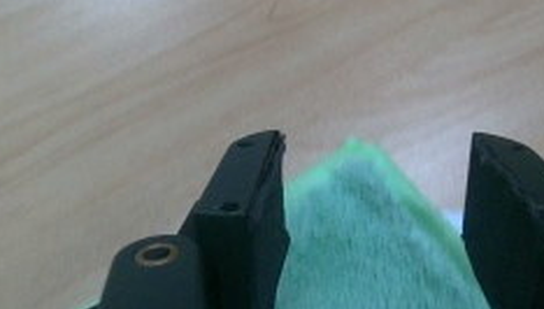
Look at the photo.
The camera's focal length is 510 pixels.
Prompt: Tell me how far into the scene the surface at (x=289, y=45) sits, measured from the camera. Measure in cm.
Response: 18.8 centimetres

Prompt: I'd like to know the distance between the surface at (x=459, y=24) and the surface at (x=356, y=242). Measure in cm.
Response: 10.2 centimetres

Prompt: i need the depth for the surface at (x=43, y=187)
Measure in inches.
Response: 6.3 inches

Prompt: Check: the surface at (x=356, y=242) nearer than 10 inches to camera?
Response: Yes

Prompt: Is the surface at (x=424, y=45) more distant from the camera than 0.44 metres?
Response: No

